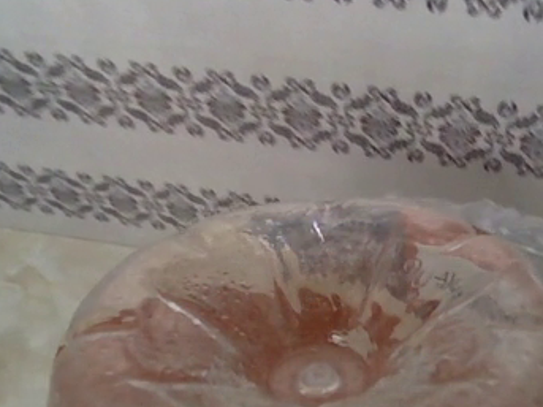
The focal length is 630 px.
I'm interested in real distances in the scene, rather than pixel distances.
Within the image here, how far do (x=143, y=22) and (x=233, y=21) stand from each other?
67 millimetres

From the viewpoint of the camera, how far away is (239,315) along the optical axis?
0.248ft

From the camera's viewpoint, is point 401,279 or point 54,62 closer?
point 401,279

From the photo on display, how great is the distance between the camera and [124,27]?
454 millimetres

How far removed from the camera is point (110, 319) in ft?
0.234

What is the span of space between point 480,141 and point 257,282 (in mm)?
408

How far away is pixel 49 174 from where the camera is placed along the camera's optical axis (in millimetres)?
607

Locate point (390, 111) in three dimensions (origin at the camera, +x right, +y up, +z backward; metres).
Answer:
(0.087, 0.067, -0.451)

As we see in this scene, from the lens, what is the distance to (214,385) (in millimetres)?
65

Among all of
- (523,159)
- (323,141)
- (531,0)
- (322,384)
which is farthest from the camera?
(323,141)

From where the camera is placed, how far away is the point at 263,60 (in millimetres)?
446

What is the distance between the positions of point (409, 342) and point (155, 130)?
478 mm

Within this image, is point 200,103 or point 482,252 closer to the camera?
point 482,252

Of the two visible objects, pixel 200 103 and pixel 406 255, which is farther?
pixel 200 103

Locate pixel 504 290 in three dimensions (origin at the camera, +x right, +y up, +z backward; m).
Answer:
(0.027, -0.010, -0.070)

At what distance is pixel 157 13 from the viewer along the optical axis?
437 mm

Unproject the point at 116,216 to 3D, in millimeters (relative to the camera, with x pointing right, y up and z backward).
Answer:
(-152, -13, -631)

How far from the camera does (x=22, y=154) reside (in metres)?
0.591

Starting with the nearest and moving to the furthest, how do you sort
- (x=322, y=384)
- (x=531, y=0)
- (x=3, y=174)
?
(x=322, y=384) → (x=531, y=0) → (x=3, y=174)

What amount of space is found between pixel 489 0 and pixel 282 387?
1.174 ft

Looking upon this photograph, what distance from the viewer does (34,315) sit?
618mm

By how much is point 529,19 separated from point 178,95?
0.855ft
